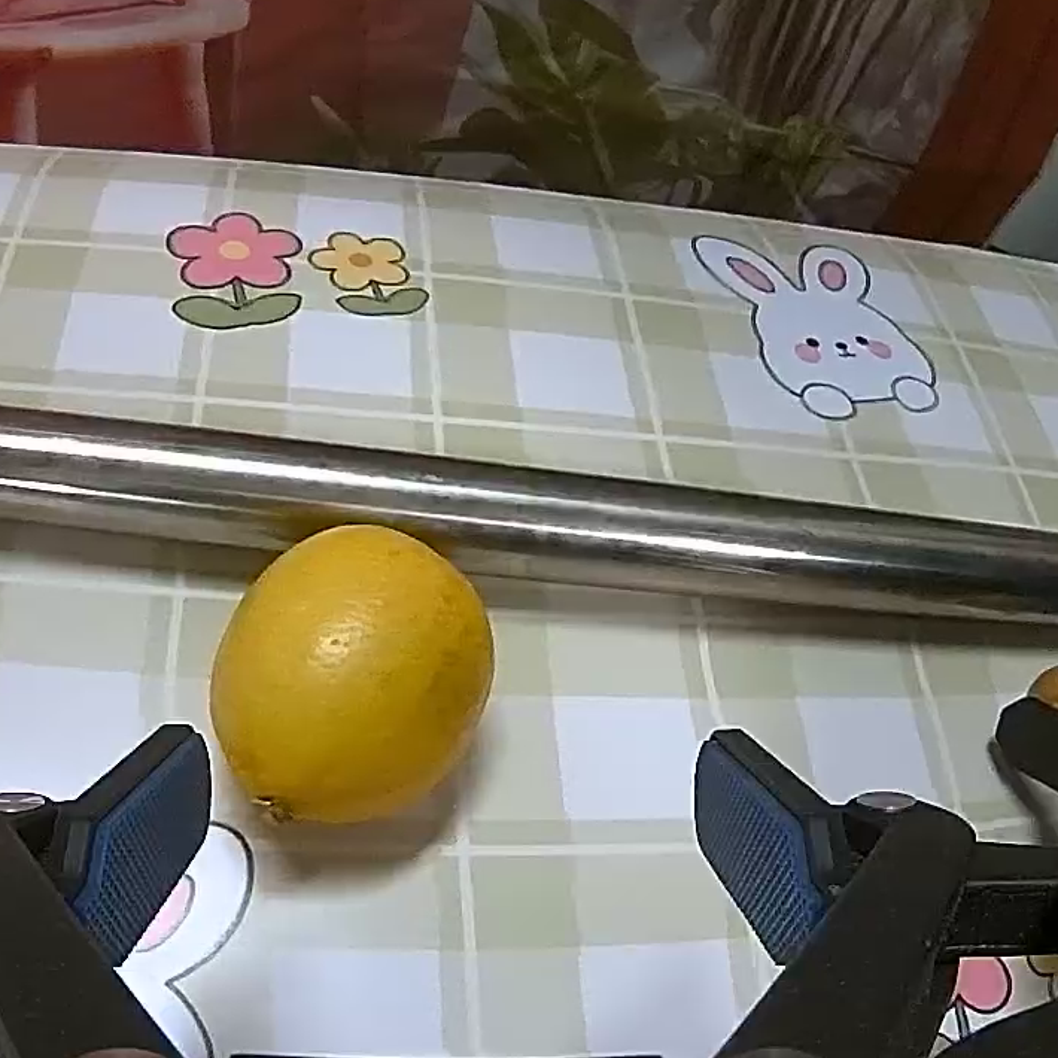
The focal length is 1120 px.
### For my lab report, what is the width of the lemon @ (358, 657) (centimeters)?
approx. 5.2 centimeters

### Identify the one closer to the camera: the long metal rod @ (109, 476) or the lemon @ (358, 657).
the lemon

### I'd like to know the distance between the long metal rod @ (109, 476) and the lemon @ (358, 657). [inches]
approx. 3.3 inches

